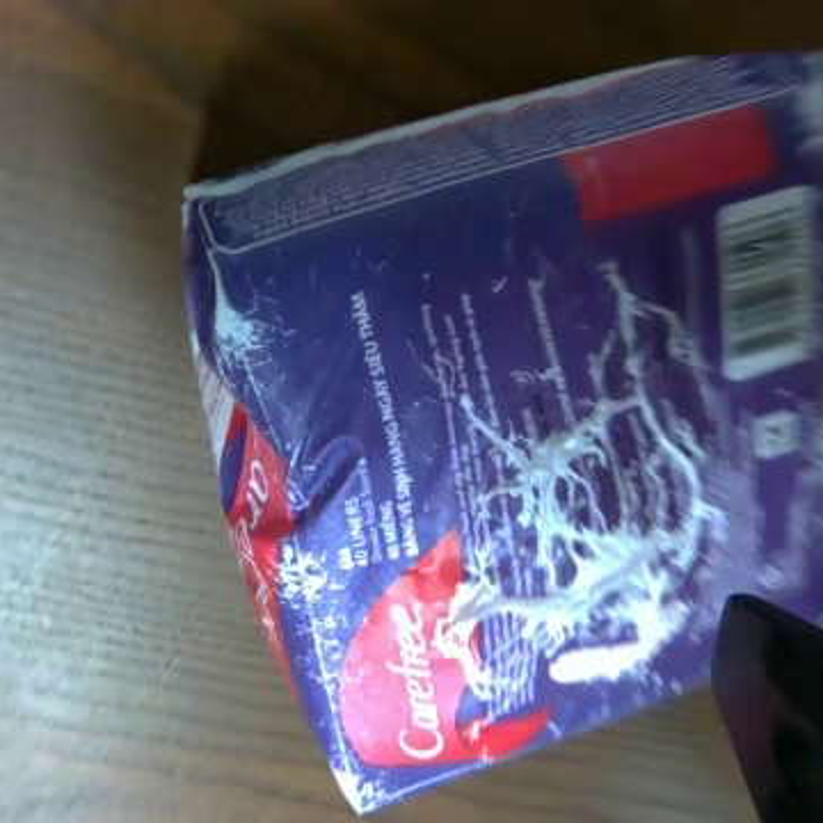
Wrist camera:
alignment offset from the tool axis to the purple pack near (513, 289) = 0.032 meters to the right, then 0.038 meters up
